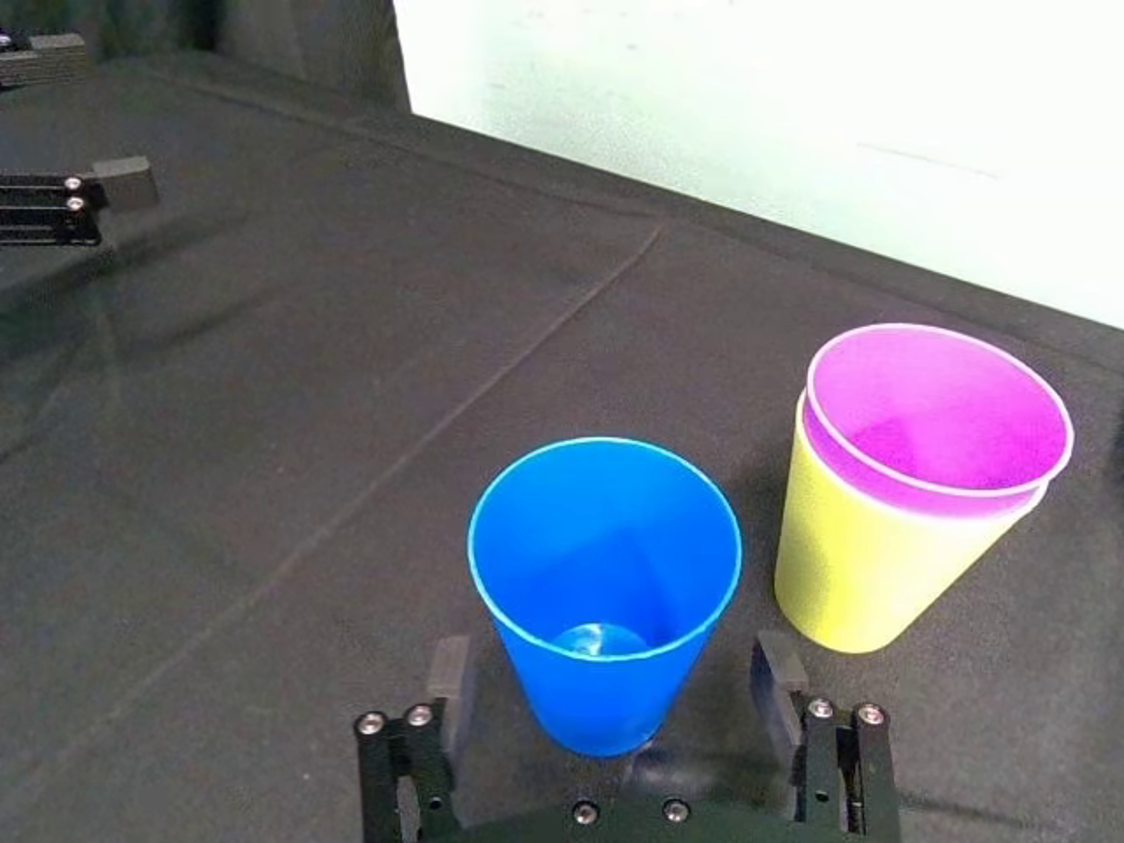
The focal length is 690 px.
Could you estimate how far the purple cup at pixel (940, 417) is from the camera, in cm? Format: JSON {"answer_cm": 20.8}
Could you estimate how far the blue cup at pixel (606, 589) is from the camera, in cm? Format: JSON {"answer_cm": 22.3}
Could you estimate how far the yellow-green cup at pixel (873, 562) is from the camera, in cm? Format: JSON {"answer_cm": 18.4}
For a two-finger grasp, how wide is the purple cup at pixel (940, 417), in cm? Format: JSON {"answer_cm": 6.3}
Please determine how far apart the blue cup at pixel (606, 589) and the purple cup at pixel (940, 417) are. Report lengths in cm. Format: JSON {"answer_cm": 11.5}
